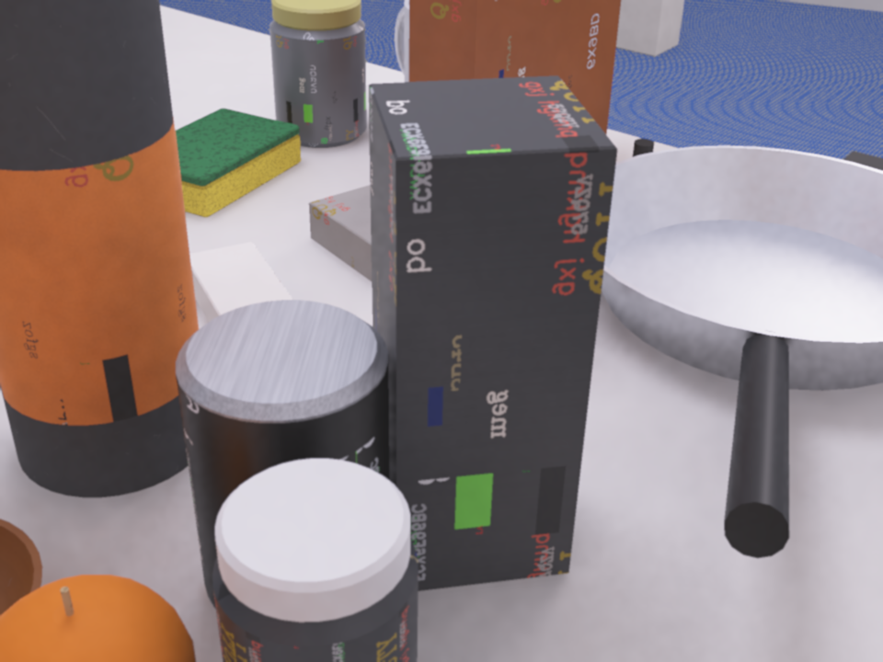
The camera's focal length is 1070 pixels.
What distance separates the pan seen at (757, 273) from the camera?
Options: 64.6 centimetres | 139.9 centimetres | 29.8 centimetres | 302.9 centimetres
64.6 centimetres

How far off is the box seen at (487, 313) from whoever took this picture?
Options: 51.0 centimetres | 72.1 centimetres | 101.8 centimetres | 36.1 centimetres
36.1 centimetres

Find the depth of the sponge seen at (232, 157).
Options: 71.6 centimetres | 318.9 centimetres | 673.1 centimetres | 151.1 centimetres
71.6 centimetres

